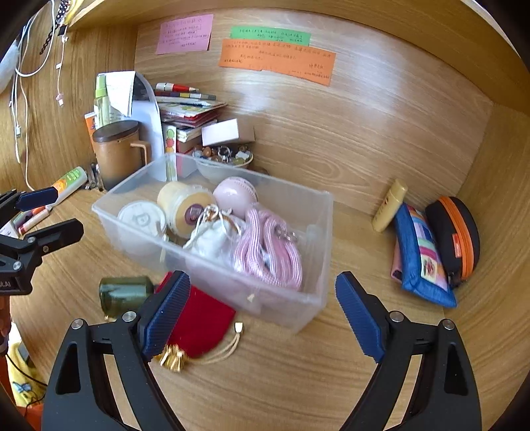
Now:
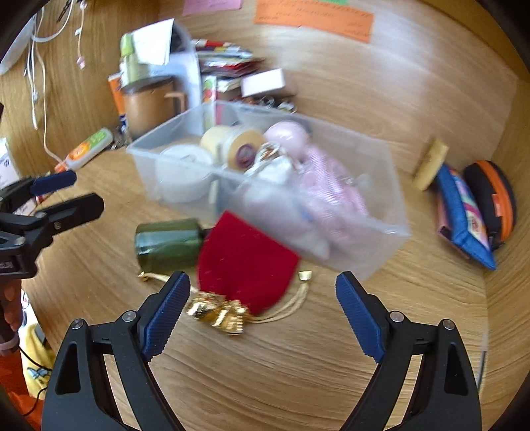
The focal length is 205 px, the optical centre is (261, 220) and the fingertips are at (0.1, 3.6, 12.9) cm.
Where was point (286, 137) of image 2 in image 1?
[233, 194]
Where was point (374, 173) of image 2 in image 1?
[321, 223]
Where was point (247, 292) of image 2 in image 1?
[187, 339]
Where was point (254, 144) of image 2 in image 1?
[201, 204]
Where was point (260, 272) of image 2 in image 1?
[198, 324]
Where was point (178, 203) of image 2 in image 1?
[136, 255]
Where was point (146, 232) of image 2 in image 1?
[108, 284]
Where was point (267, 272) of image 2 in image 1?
[204, 324]
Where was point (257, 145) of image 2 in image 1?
[203, 205]
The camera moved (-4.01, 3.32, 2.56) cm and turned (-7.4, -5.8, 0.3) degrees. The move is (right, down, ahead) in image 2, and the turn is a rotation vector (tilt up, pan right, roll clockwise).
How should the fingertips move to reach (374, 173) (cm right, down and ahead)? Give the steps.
In image 1: (321, 223)
Lens distortion: too large to triangulate
Depth by eye ≈ 23.3 cm
Right of the camera ≈ 14.6 cm
Down from the camera ≈ -6.1 cm
Offset = (right, down, depth) - fingertips = (14.6, -6.1, 23.3) - (0.1, 3.6, 12.9) = (14.5, -9.7, 10.4) cm
Between the fingers? no
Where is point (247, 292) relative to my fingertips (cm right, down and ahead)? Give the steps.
In image 1: (187, 339)
Lens distortion: too large to triangulate
Depth by eye ≈ 14.4 cm
Right of the camera ≈ -1.0 cm
Down from the camera ≈ 5.3 cm
Offset = (right, down, depth) - fingertips = (-1.0, 5.3, 14.4) - (0.1, 3.6, 12.9) = (-1.1, 1.7, 1.5) cm
Between the fingers? no
